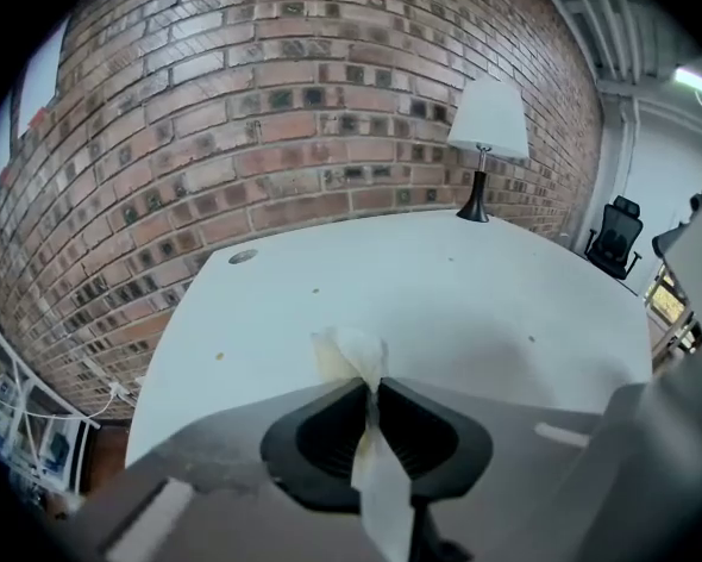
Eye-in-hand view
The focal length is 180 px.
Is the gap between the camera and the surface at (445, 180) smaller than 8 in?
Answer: no
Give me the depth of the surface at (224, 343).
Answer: about 6.1 in
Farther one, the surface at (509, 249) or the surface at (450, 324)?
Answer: the surface at (509, 249)
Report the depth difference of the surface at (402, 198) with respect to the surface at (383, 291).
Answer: about 10.5 in
